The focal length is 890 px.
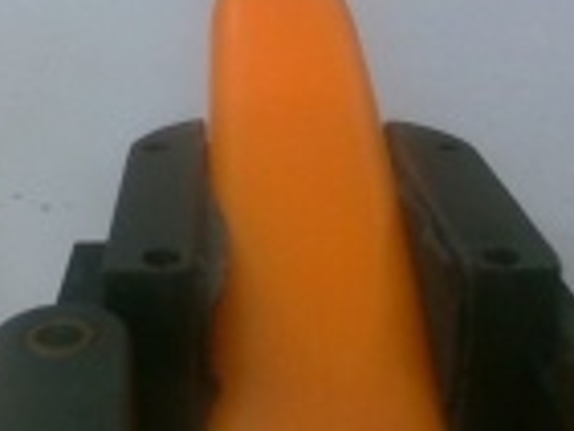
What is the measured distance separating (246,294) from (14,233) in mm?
158

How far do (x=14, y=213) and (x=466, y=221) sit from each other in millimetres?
177

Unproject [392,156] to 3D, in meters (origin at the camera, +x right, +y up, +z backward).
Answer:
(0.013, 0.007, -0.111)

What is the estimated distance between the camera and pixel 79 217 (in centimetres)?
23.5

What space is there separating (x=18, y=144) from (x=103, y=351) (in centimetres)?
20.1

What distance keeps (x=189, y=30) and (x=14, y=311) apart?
0.390 ft

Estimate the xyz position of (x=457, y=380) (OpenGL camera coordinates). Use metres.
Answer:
(0.015, -0.015, -0.082)

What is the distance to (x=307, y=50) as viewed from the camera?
0.13 metres

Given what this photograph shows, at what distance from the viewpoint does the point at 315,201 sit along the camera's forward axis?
3.86 inches

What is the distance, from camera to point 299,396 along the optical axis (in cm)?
8.3

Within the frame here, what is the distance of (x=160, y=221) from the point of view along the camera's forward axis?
86mm

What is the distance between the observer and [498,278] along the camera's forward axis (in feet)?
0.26

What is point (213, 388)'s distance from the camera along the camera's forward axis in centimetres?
8.5

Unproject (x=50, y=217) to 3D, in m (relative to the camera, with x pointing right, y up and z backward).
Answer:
(-0.064, 0.000, -0.236)

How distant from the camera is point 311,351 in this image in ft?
0.28

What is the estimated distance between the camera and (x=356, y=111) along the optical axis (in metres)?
0.12
